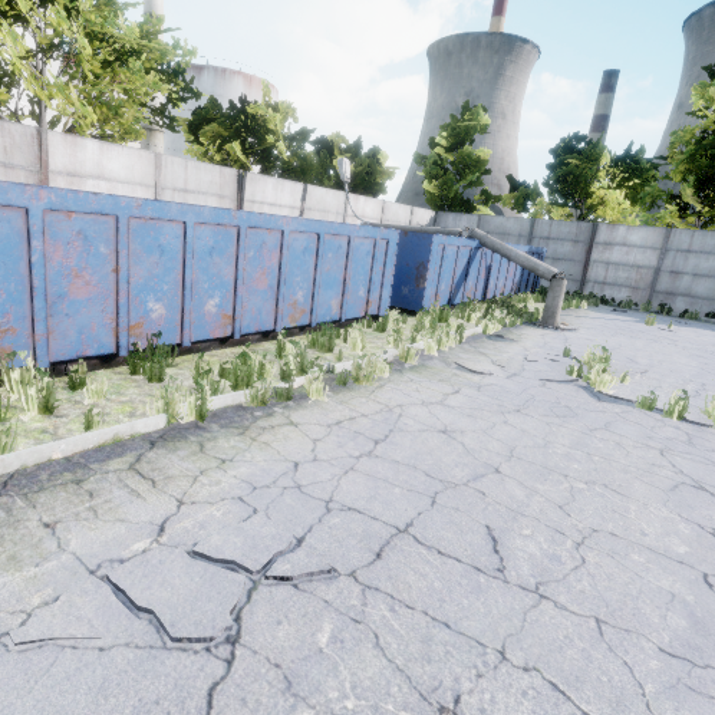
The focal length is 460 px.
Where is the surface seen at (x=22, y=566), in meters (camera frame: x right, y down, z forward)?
(-2.06, 1.28, 2.75)

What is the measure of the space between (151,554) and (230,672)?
977mm

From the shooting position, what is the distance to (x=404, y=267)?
12.9 meters

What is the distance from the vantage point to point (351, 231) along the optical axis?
31.1 ft

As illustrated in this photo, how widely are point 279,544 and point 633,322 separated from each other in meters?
17.9

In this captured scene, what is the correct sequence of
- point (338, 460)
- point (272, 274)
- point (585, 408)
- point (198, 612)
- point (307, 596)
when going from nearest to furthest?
point (198, 612) → point (307, 596) → point (338, 460) → point (585, 408) → point (272, 274)

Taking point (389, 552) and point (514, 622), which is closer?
point (514, 622)

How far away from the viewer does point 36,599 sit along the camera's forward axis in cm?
255

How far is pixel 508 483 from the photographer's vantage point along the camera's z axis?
4590 mm

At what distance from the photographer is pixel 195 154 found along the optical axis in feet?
56.5

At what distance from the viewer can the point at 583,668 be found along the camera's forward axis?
2695 millimetres

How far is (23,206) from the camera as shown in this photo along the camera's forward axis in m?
4.68

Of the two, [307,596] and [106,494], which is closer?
[307,596]

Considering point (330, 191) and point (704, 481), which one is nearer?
point (704, 481)

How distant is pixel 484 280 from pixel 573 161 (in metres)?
15.4

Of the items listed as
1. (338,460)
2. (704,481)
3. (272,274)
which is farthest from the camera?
(272,274)

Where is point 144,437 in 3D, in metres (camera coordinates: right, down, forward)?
(-2.12, 0.78, 4.47)

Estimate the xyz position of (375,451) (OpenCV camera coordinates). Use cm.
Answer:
(17, 97, 485)

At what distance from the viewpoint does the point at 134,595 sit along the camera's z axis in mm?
2638

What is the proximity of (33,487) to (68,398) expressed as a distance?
1856mm

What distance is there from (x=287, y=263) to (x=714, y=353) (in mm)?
11849

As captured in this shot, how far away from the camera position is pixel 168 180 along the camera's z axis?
1315cm

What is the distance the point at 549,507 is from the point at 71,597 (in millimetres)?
3723
